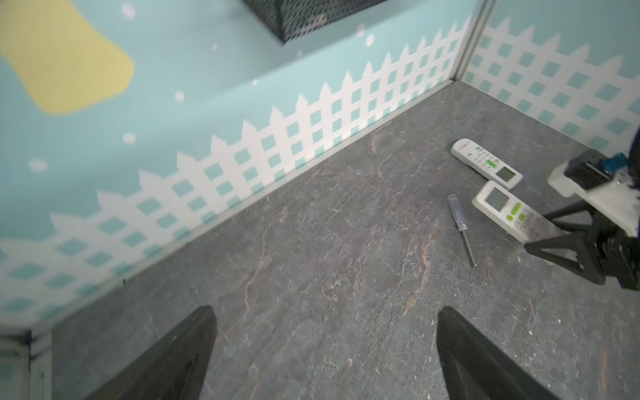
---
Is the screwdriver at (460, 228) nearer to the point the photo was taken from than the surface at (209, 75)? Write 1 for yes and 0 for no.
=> 0
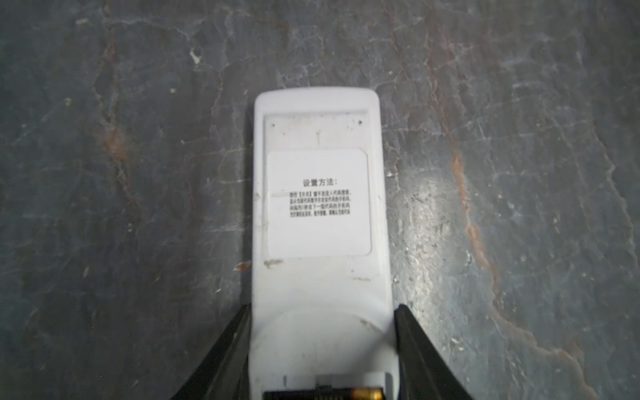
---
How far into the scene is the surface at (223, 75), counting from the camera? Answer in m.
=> 0.114 meters or so.
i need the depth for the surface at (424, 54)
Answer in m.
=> 0.123 meters from the camera.
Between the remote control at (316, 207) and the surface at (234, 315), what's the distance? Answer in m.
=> Looks like 0.059 meters.
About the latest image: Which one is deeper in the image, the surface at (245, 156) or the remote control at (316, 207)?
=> The surface at (245, 156) is farther.
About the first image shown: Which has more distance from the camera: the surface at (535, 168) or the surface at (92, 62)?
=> The surface at (535, 168).
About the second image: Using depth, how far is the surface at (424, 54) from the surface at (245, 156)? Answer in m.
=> Somewhere around 0.109 meters.
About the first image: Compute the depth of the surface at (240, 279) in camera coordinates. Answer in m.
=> Around 0.409 meters.
